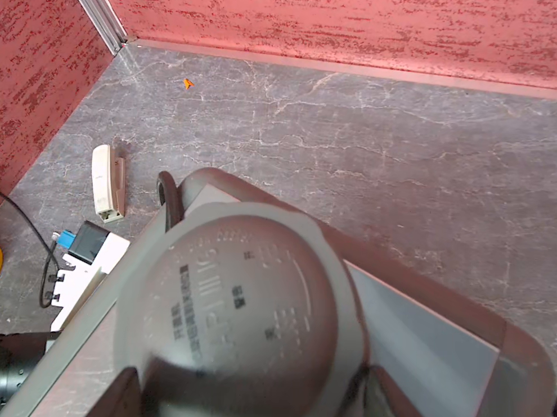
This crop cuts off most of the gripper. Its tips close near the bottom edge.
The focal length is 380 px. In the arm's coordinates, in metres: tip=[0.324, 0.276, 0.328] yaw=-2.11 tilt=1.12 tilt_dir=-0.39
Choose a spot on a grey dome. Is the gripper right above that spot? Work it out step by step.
Grey dome: at (240, 313)
Where the gripper would land: (249, 393)
Offset right in the picture ≈ 0.003 m
Offset up in the picture ≈ 0.013 m
Picture right, in the arm's axes = (cos(yaw), sin(yaw)) = (cos(-2.11), sin(-2.11)) = (-0.513, -0.858)
Picture up, in the arm's axes = (-sin(yaw), cos(yaw)) = (0.858, -0.513)
Move = offset right * picture right + offset up * picture up = 0.003 * (-0.513, -0.858) + 0.013 * (0.858, -0.513) = (0.010, -0.009) m
Goal = tip + move = (0.324, 0.276) + (0.010, -0.009) = (0.334, 0.267) m
Length of the move = sqrt(0.010^2 + (-0.009)^2) = 0.013 m
Lined up (within 0.02 m)? 0.013 < 0.02, so yes
